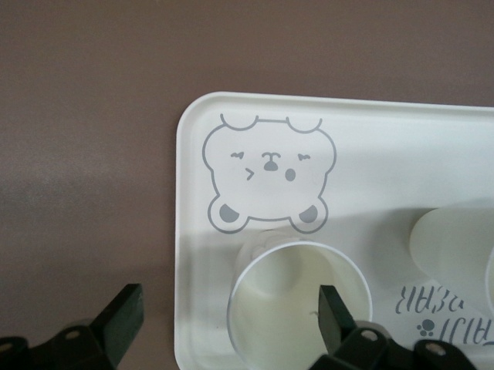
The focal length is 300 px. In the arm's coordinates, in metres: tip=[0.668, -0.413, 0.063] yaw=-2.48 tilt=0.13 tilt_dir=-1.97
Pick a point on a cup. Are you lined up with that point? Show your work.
Cup: at (297, 304)
Going straight down, the gripper lands at: (230, 301)
Offset right in the picture ≈ 0.051 m
Offset up in the picture ≈ -0.026 m
Picture right, in the arm's axes = (cos(yaw), sin(yaw)) = (cos(-2.48), sin(-2.48)) = (-0.789, -0.614)
Picture up, in the arm's axes = (-sin(yaw), cos(yaw)) = (0.614, -0.789)
Move = offset right · picture right + offset up · picture up = 0.051 · (-0.789, -0.614) + (-0.026) · (0.614, -0.789) = (-0.056, -0.011) m
New position = tip + move = (0.668, -0.413) + (-0.056, -0.011) = (0.612, -0.424) m
Distance to move = √((-0.056)² + (-0.011)²) = 0.057 m
Lined up (within 0.02 m)? 0.057 ≥ 0.02, so no
